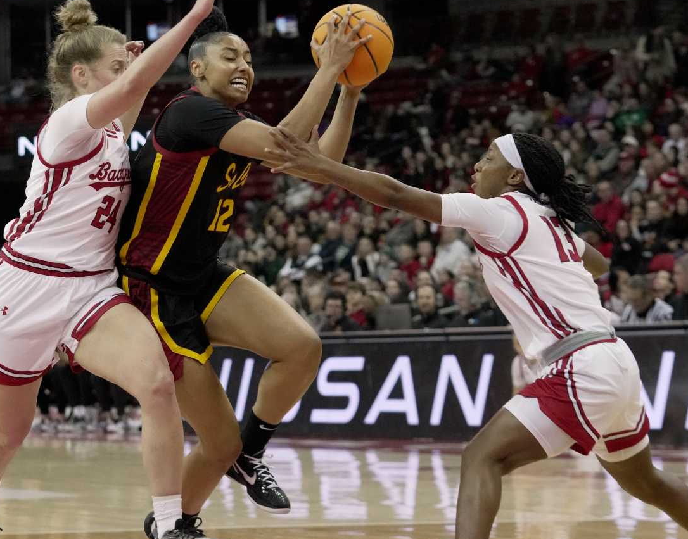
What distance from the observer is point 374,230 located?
18.5m

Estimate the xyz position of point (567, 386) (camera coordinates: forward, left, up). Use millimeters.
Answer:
(4801, -799, -419)

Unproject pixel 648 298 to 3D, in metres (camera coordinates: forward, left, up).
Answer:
(12.47, -2.82, -0.27)

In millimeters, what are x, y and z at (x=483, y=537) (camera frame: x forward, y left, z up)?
(4713, -492, -943)

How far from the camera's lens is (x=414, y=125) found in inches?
885

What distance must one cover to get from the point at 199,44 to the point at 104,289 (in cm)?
109

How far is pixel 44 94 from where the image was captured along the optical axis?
21.4 feet

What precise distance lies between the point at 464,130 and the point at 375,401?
865 centimetres

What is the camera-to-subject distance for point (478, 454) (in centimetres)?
480

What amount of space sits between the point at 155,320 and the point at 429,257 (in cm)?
1131

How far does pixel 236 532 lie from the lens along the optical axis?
6.98 meters

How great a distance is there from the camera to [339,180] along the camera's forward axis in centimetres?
474

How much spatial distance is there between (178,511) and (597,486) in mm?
4910

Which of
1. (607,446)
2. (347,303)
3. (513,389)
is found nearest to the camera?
(607,446)

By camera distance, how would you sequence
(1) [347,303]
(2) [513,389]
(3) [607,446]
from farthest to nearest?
(1) [347,303] > (2) [513,389] > (3) [607,446]

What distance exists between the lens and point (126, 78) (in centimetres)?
475

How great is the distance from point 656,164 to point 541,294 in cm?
1167

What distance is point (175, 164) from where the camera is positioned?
521cm

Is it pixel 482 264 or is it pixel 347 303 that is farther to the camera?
pixel 347 303

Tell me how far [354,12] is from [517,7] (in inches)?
794

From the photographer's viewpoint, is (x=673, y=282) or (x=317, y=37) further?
(x=673, y=282)

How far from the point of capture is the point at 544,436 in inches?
189

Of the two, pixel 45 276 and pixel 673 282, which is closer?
pixel 45 276
